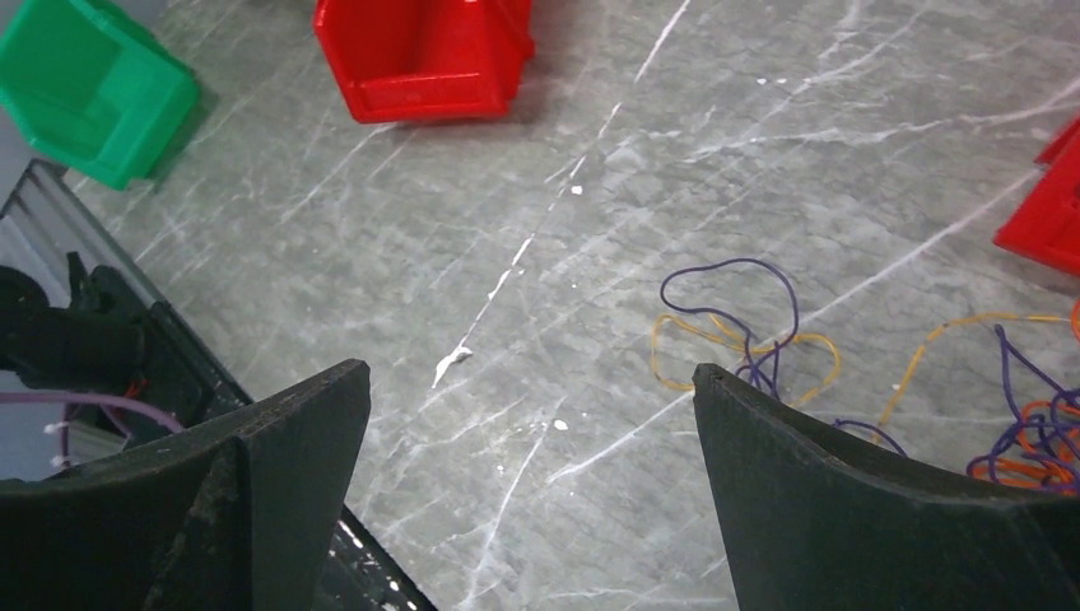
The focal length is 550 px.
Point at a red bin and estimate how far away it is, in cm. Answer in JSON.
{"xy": [426, 56], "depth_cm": 40.8}
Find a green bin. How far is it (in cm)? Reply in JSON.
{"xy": [99, 94], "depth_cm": 54.0}
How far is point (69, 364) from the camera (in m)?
0.396
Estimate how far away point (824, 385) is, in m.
0.272
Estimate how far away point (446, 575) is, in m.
0.328
